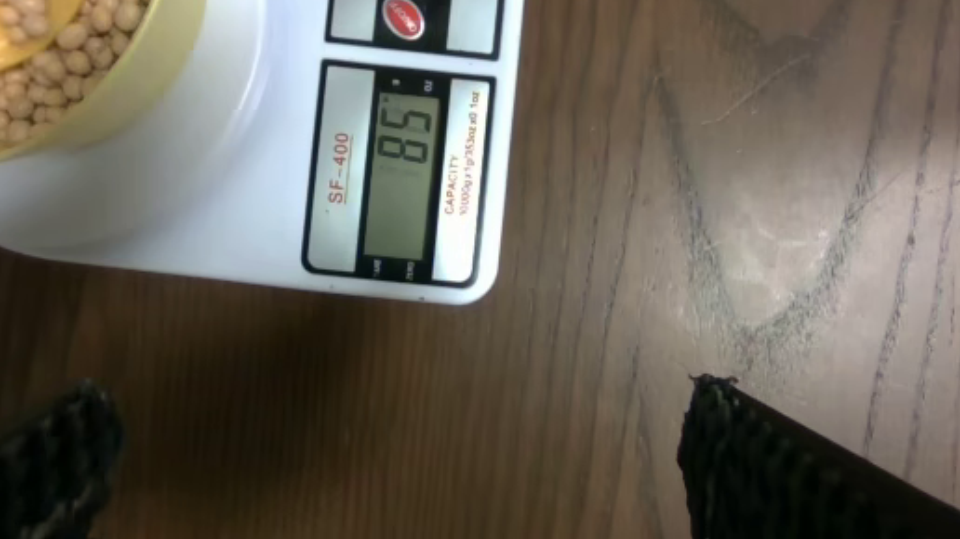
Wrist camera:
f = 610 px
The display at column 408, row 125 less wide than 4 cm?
Yep

